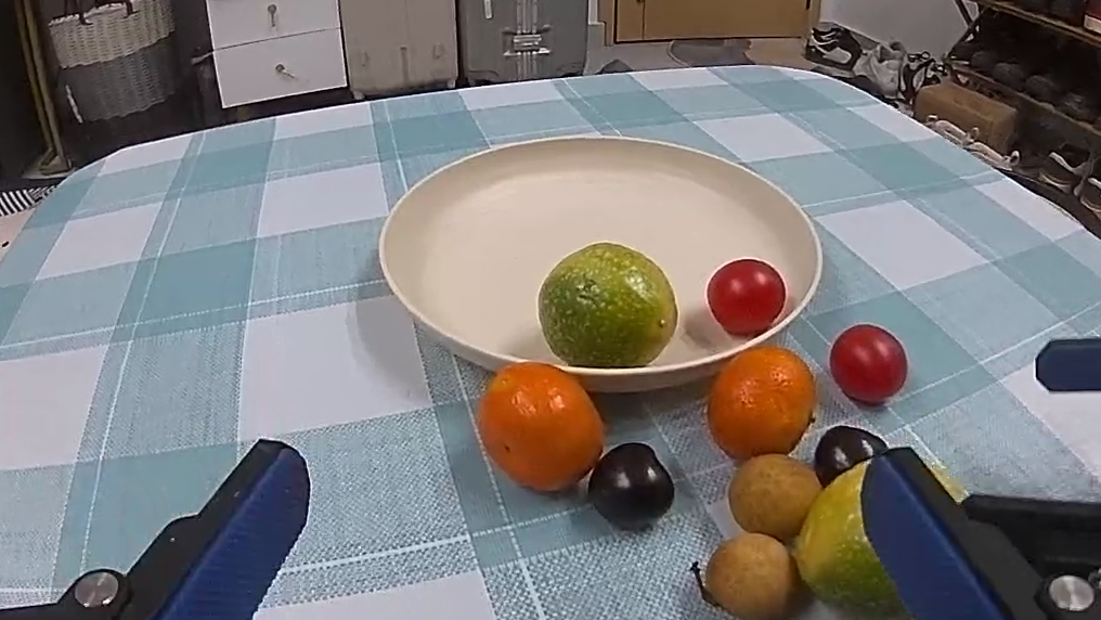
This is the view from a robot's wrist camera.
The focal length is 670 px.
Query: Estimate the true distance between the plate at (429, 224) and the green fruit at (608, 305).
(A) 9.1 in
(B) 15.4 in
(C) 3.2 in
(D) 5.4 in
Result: D
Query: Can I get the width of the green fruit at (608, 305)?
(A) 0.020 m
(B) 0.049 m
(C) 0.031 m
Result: B
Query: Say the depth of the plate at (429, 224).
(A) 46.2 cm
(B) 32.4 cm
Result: B
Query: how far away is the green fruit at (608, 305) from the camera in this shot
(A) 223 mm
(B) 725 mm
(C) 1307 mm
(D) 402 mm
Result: A
